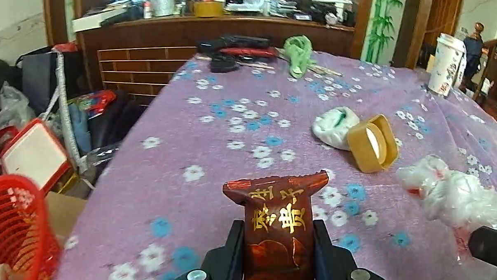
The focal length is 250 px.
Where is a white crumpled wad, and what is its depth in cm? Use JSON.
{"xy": [332, 129], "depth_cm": 33.0}
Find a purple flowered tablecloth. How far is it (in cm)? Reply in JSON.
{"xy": [206, 151], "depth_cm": 31.5}
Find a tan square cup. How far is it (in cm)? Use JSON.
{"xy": [375, 145], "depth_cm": 29.3}
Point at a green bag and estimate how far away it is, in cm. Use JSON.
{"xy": [298, 54], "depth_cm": 59.1}
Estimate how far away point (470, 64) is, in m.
2.13
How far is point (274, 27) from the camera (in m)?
0.79
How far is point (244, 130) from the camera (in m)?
0.36
